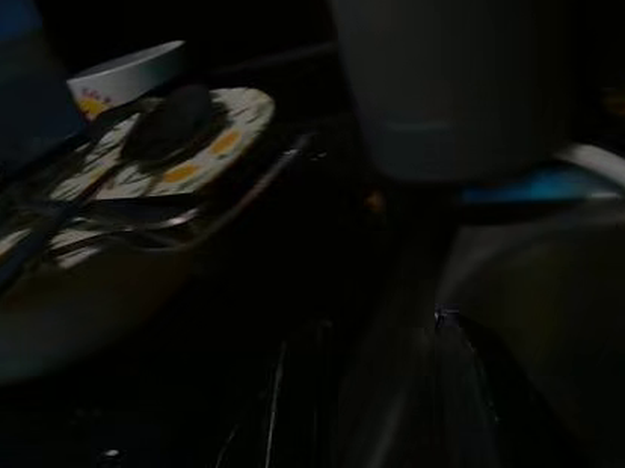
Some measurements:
1. What's the spatial distance between the spot at 597,197 and the spot at 506,266, in cm? Leave out the unit.
5.9
2. The spot at 394,148 is less than 20 centimetres from camera, true?
Nope
3. What's the distance from my viewpoint to the spot at 358,17, in cm? Leave out the unit.
27.2
